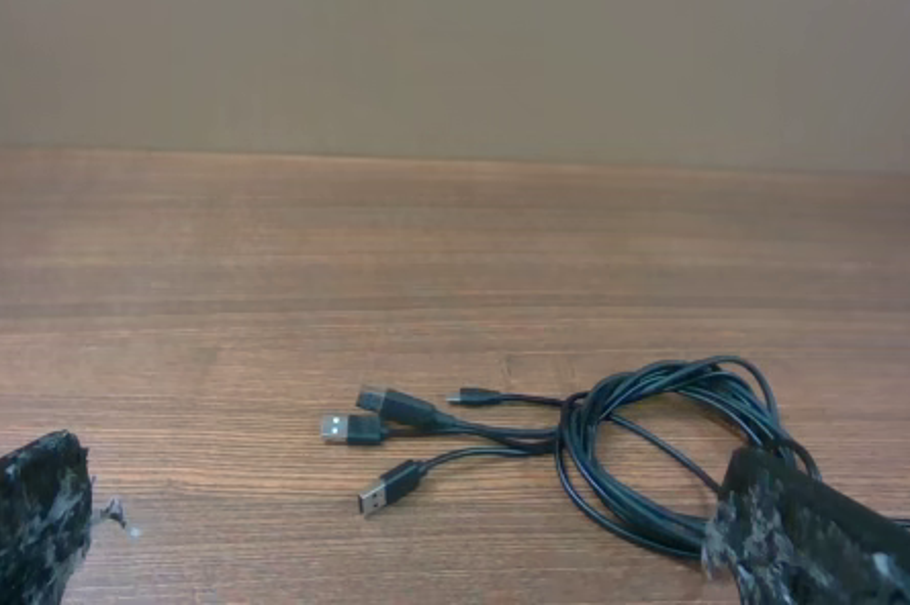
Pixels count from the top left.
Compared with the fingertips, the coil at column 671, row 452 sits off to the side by 12.6 cm right.
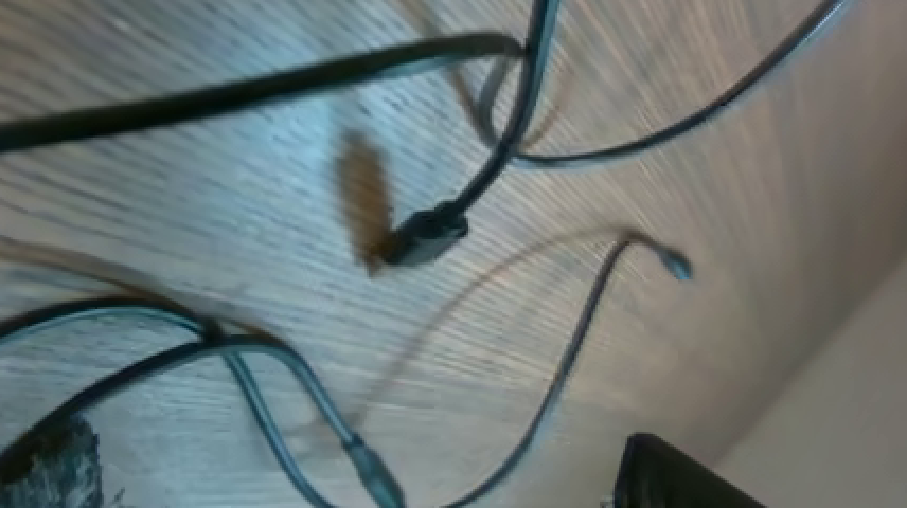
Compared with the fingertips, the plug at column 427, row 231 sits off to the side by 1.5 cm right.
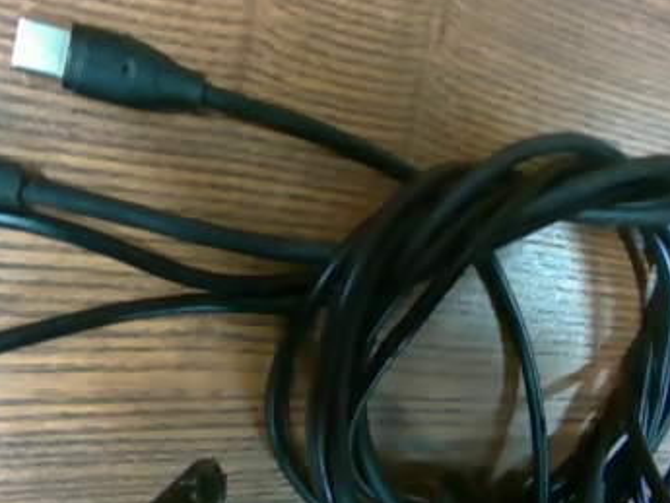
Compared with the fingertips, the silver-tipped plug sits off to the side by 4.4 cm left.
